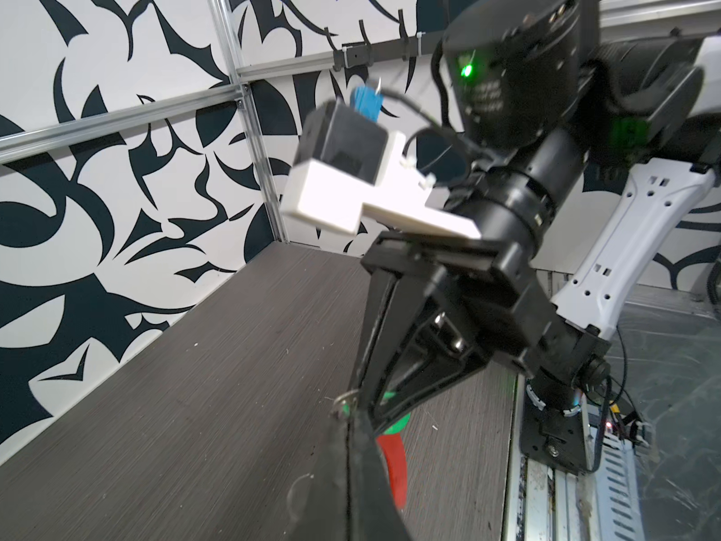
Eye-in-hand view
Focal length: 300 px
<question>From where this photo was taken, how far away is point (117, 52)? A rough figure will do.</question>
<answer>around 54 cm</answer>
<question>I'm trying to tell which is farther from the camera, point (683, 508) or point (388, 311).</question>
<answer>point (683, 508)</answer>
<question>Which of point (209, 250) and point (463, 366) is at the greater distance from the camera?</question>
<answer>point (209, 250)</answer>
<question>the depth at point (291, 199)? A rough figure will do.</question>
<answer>around 12 cm</answer>
